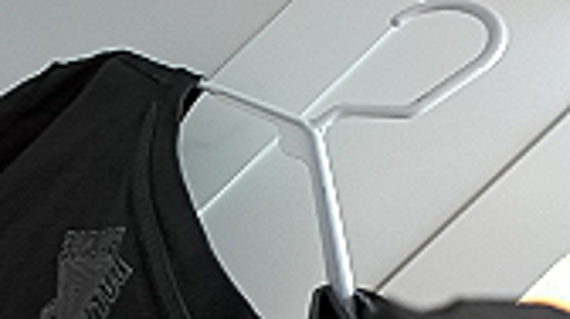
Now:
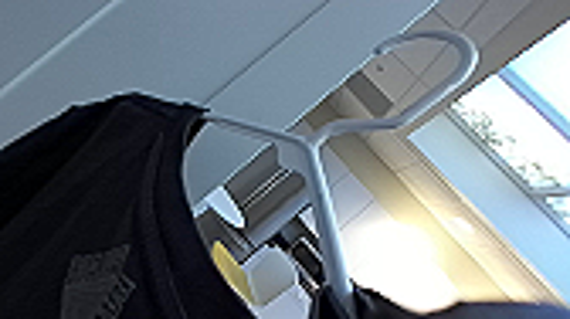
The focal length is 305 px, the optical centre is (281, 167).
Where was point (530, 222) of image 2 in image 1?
out of view
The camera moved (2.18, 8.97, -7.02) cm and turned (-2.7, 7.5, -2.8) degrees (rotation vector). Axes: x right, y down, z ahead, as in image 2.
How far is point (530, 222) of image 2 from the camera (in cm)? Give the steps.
Match in image 1: out of view, so can't triangulate
Estimated depth ≈ 333.4 cm
